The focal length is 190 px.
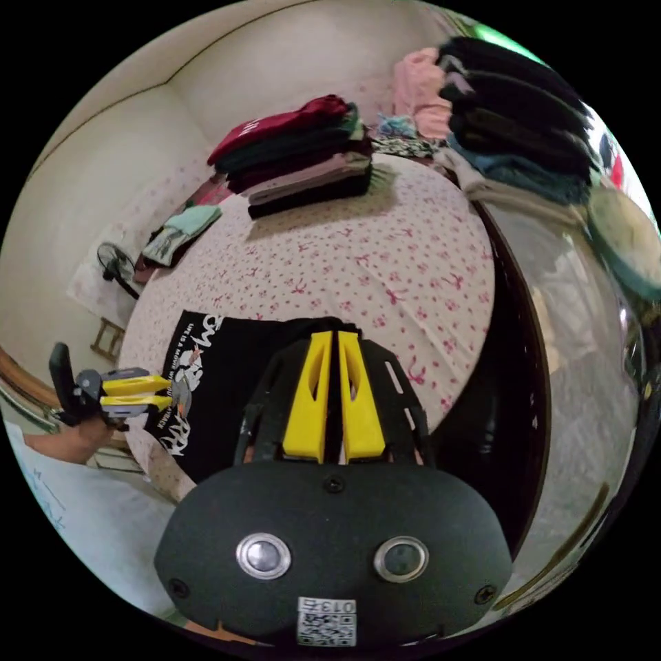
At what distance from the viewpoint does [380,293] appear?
251 mm

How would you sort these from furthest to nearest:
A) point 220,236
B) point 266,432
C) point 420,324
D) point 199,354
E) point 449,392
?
point 220,236 → point 199,354 → point 420,324 → point 449,392 → point 266,432

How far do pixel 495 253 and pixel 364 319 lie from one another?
25.6cm

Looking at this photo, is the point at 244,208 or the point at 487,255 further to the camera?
the point at 244,208

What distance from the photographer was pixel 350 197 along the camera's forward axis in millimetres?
391

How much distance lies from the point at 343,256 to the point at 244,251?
26.7 cm

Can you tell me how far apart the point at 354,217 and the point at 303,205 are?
7.04 inches

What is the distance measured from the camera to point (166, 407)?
0.25m

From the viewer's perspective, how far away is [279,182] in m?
0.38

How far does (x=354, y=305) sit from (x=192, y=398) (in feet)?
0.92

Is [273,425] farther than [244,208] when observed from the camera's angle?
No

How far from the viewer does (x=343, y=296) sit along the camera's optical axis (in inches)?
10.54

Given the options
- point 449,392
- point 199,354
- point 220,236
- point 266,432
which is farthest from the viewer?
point 220,236

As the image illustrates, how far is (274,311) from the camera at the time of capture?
0.970 feet

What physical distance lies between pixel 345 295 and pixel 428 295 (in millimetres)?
113

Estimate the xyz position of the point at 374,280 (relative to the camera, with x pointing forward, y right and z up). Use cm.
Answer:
(26.4, 6.3, 7.8)

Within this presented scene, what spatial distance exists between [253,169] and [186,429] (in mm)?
549

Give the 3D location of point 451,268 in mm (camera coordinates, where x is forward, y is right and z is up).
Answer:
(235, 174, 95)

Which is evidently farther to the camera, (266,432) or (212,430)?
(212,430)

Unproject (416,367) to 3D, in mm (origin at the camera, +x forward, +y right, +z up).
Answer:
(198, 95, -35)

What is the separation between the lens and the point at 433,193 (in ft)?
1.06

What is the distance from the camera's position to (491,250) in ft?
0.74

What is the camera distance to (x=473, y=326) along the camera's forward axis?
194 mm
